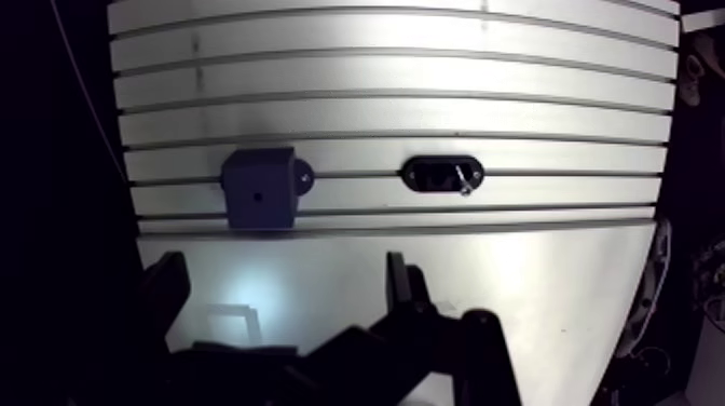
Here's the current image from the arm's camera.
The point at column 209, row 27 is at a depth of 43.1 cm.
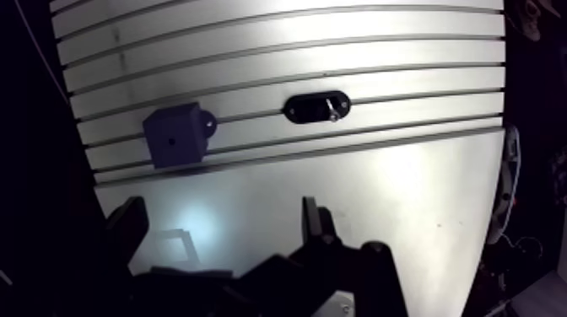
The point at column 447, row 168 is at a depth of 54.6 cm.
